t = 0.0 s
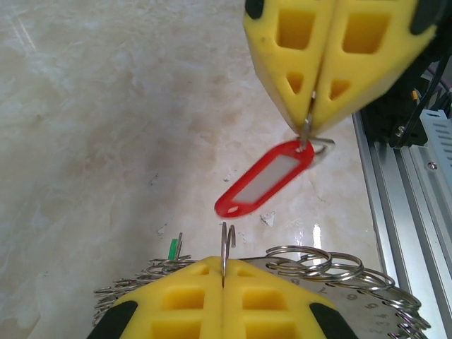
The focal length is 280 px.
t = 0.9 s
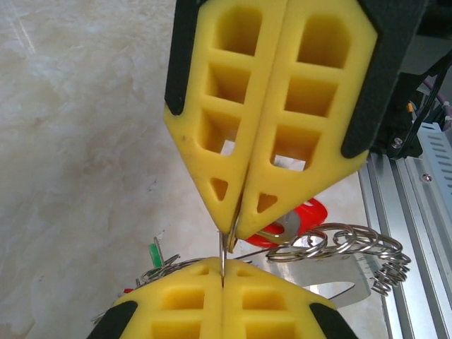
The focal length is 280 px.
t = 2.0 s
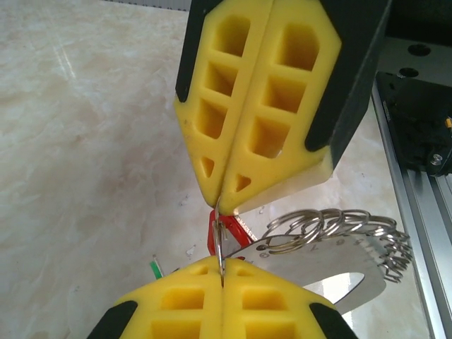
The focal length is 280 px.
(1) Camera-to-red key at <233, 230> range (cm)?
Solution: 10.0cm
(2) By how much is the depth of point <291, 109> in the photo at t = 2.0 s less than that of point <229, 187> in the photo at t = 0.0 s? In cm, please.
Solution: 19.5cm
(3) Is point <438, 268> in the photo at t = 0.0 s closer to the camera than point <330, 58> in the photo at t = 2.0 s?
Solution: no
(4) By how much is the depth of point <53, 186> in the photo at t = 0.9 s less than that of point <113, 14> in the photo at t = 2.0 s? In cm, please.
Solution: 27.8cm
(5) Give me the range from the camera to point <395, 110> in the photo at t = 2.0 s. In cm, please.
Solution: 36.5cm
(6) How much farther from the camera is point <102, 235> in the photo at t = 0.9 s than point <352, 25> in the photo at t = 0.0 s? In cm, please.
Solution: 16.1cm
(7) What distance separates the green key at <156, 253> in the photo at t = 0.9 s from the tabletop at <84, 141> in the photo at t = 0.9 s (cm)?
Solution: 14.7cm
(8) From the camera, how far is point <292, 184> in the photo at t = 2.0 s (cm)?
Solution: 8.0cm
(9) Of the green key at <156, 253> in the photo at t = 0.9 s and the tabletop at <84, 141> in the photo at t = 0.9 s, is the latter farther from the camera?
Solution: yes
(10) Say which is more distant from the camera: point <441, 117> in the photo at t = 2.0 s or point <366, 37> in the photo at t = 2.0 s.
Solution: point <441, 117> in the photo at t = 2.0 s
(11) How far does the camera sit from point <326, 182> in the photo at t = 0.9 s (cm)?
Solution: 6.5cm
